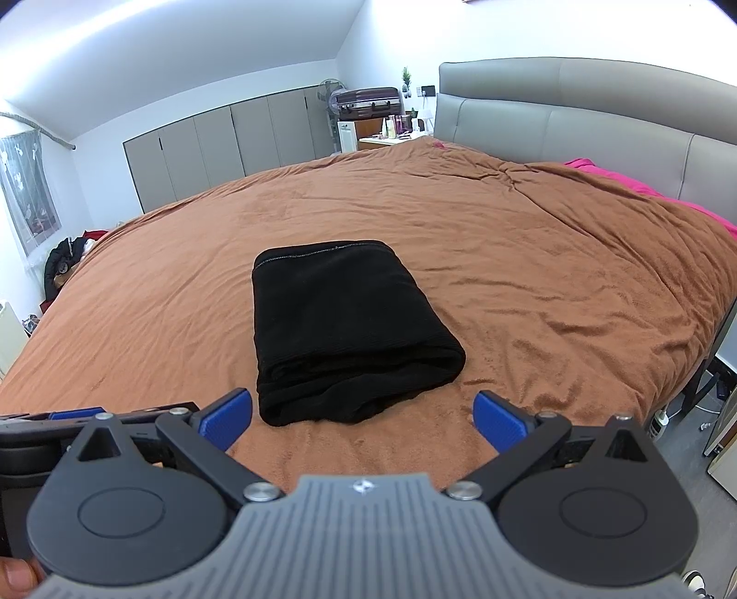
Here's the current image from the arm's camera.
straight-line distance the surface at column 248, row 115 to the surface at column 122, row 149: 5.3 feet
direct distance the surface at column 201, row 103–the surface at column 95, row 205: 5.9 feet
the surface at column 174, row 115 observed depth: 9.9 feet
d(the surface at column 174, row 115, the surface at column 150, row 144): 1.5 feet
